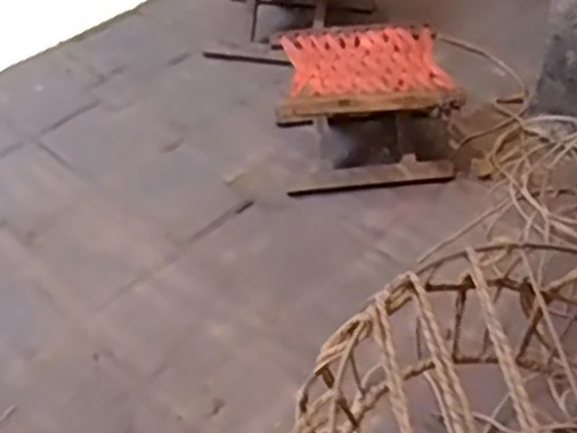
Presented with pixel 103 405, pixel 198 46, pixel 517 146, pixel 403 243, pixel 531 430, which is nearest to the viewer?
pixel 531 430

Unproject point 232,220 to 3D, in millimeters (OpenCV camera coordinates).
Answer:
(-93, 7, 1375)

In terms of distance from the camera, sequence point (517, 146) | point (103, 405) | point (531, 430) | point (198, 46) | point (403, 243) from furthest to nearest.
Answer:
point (198, 46) → point (517, 146) → point (403, 243) → point (103, 405) → point (531, 430)

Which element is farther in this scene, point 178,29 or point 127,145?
point 178,29

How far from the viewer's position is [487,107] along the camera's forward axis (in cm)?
160.9

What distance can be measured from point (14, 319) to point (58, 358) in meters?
0.105

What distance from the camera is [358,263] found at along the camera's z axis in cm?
125.3

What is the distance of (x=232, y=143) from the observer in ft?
4.988

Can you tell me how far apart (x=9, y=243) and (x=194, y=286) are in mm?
316

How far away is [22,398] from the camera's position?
1099 mm

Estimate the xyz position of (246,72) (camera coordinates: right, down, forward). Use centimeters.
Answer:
(-8.3, -28.9, 168.3)

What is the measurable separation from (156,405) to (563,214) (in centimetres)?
74.5

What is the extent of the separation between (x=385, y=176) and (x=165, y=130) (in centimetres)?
43.3

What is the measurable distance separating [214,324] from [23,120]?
0.669 meters

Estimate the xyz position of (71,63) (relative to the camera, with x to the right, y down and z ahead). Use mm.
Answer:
(-453, -319, 1763)

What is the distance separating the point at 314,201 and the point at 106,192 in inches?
14.01

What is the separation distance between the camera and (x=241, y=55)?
1.727 metres

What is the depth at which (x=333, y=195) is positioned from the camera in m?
1.418

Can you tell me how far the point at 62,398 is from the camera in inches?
43.12

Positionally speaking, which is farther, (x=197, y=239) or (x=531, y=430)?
(x=197, y=239)

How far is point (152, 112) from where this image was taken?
1.614 meters

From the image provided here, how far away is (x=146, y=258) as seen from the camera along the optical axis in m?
1.304

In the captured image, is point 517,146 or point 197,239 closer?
point 197,239
